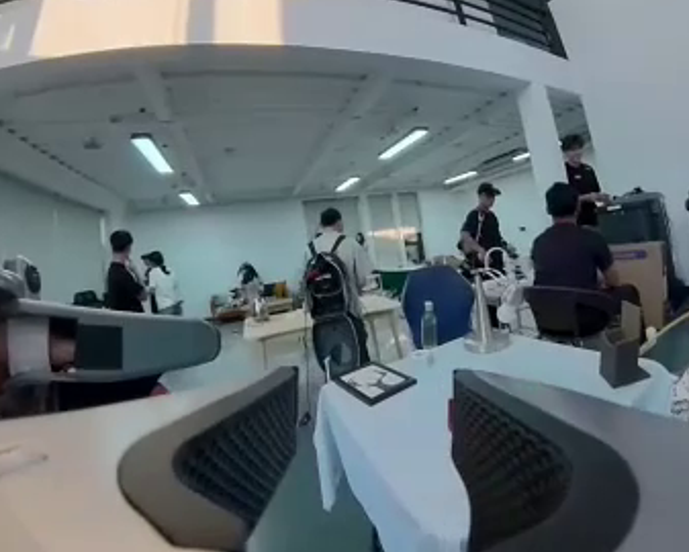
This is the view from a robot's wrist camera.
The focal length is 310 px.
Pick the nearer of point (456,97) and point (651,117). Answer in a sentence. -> For point (456,97) versus point (651,117), closer to the camera is point (651,117).
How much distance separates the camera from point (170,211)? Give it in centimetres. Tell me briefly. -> The scene depth at point (170,211) is 548cm.
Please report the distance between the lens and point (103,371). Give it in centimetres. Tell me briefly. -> From the lens, point (103,371) is about 12cm away.
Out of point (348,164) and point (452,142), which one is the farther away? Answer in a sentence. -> Given point (348,164) and point (452,142), the farther one from the lens is point (348,164).
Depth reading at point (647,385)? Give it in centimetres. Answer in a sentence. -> Relative to the camera, point (647,385) sits at a depth of 45cm.
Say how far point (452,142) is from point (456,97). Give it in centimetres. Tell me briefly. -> From point (452,142) to point (456,97) it is 129cm.
